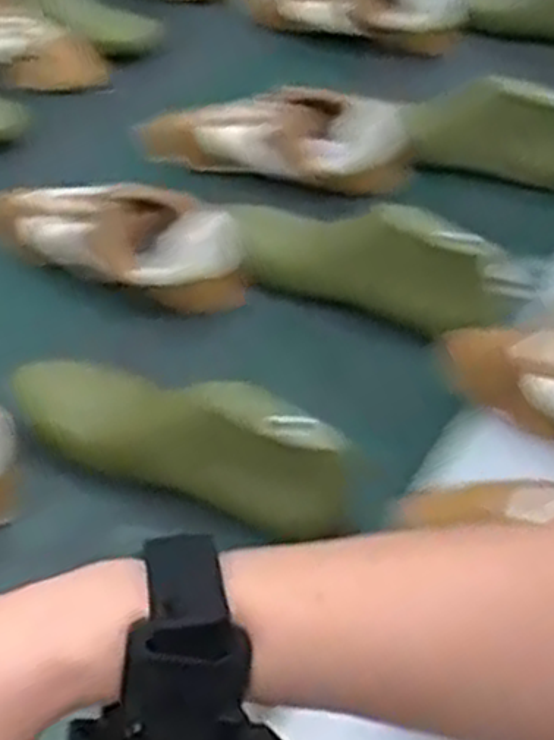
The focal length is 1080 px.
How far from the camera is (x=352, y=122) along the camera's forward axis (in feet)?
3.27

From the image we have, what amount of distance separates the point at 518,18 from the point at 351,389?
556mm

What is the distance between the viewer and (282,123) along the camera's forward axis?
3.214 feet

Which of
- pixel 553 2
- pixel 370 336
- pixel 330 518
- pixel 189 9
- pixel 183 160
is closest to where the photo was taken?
pixel 330 518

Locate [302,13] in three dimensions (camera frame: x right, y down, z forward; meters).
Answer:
(0.029, -0.412, 1.247)

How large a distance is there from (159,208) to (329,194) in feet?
0.70

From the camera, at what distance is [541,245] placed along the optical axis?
3.325 feet

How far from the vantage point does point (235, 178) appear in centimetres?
101.3

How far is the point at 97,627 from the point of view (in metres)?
0.31

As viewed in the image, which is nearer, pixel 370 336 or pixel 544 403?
pixel 544 403

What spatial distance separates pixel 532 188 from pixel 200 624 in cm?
79.5

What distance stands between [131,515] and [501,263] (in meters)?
0.32

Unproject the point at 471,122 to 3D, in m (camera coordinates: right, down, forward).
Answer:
(0.181, -0.232, 1.028)

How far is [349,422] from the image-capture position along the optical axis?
88.8cm

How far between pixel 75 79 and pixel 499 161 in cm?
46.5

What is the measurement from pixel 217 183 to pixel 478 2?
408 mm

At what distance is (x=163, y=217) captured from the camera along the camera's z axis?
863mm

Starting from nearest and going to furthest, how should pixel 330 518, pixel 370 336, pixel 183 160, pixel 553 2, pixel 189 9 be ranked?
pixel 330 518 → pixel 370 336 → pixel 183 160 → pixel 553 2 → pixel 189 9

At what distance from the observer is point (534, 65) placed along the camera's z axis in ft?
4.08

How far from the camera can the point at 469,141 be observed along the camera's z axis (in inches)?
40.89

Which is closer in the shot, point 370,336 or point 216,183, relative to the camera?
point 370,336

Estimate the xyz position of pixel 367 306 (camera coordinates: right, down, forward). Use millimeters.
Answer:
(70, -50, 861)
